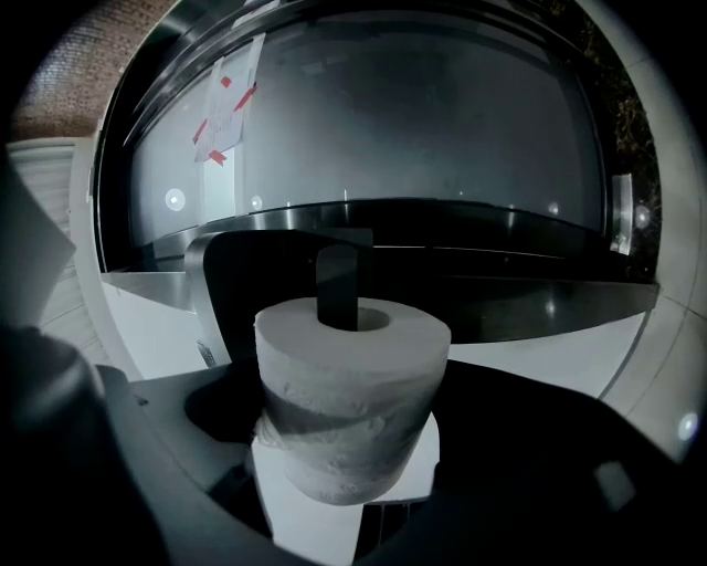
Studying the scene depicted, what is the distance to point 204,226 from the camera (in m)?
0.426

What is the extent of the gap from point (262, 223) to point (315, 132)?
26.2 cm

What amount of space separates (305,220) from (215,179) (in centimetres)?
36.2

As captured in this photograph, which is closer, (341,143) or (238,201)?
(341,143)

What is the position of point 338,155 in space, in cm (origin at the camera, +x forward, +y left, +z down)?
(32.4, 3.5, -28.5)

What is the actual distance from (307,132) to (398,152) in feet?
0.723

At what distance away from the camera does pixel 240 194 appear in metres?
0.387

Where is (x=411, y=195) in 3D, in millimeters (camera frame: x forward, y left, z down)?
(325, -123, -186)

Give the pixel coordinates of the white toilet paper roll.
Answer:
[352,387]

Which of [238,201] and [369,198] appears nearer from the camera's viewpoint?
[369,198]

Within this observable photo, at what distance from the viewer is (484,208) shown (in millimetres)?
292

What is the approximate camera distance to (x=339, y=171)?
33.6cm

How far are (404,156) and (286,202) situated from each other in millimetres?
296

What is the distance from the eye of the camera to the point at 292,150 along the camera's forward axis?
13.10 inches

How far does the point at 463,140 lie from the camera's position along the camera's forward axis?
10.32 inches

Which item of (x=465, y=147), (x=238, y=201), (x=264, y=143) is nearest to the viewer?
(x=465, y=147)

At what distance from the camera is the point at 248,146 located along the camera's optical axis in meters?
0.340

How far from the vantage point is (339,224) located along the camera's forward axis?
359 millimetres
